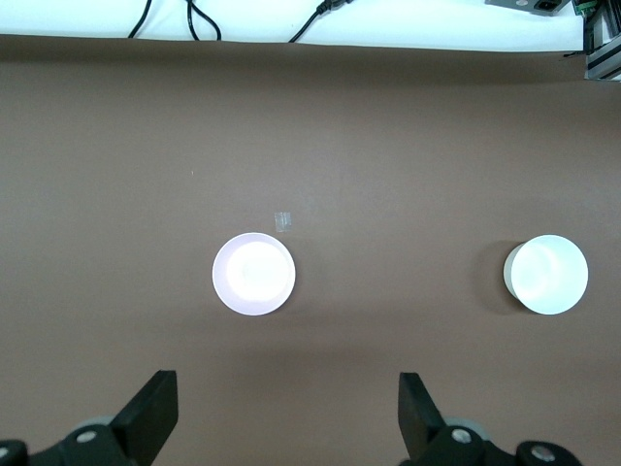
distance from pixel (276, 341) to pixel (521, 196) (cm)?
Somewhere around 45.0 cm.

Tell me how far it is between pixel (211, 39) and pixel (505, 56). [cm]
Estimated: 46.4 cm.

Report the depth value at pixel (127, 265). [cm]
Looks like 57.7 cm.

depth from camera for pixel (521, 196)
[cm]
I'd say 59.3 cm.

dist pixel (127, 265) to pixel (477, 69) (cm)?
About 62.9 cm apart.

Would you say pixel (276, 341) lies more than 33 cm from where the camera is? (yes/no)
yes

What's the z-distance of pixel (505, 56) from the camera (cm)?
59.3 cm or so.

